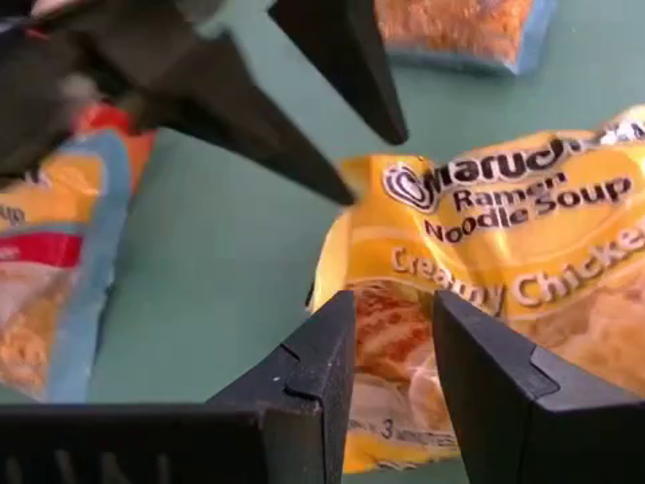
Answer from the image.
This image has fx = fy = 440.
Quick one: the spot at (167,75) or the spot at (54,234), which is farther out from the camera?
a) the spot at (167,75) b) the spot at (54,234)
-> b
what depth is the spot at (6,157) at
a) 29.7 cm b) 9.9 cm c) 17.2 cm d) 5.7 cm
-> b
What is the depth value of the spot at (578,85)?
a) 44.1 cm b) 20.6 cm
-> b
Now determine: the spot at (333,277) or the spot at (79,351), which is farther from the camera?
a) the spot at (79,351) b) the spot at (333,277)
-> a
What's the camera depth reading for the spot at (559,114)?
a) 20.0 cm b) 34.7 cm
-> a
